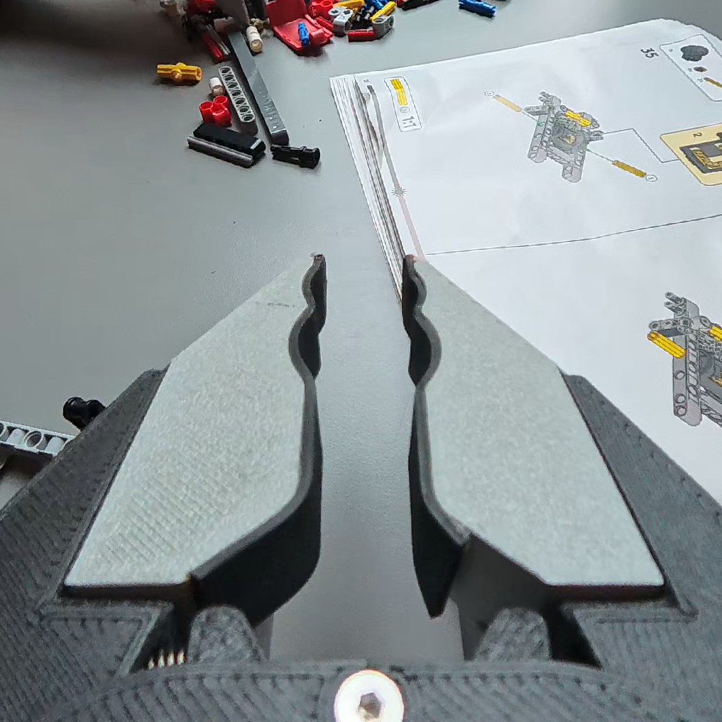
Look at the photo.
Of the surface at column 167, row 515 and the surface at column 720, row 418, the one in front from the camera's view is the surface at column 167, row 515.
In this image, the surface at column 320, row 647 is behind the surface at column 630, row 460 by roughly 3.1 inches.
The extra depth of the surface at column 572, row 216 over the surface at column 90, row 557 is 6.2 inches.
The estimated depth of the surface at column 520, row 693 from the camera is 2.1 inches.
